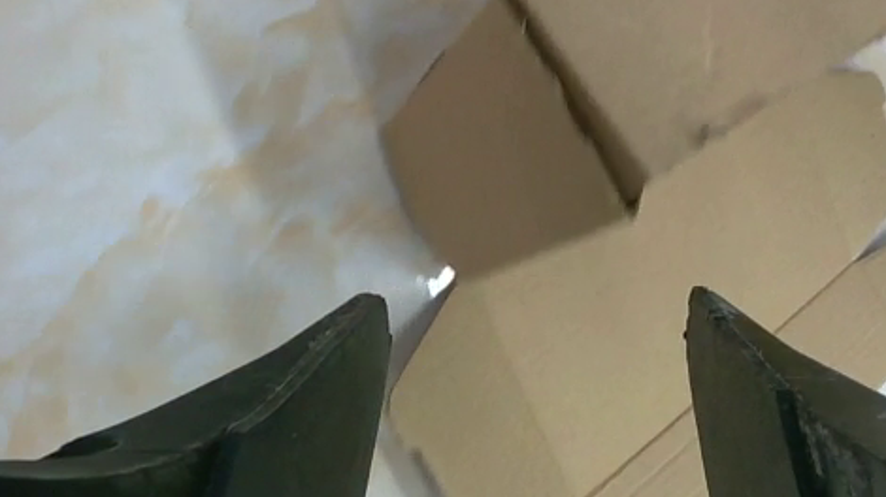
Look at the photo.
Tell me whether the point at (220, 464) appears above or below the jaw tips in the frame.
Below.

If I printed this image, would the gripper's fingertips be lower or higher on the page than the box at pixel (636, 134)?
Lower.

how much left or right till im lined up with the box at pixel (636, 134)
Right: 0.019 metres.

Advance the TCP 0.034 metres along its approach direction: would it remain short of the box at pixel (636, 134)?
No.

